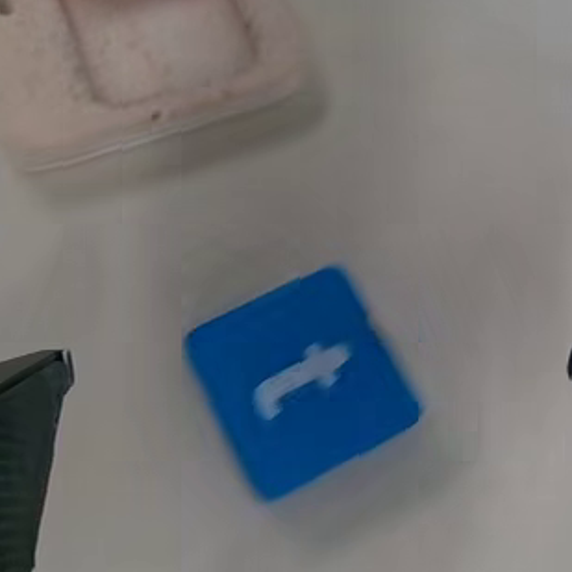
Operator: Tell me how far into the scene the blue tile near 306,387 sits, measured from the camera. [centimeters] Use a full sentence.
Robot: The blue tile near 306,387 lies at roughly 12.0cm from the camera.
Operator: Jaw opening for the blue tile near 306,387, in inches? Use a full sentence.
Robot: To grasp the blue tile near 306,387, the gripper must open about 1.2in.
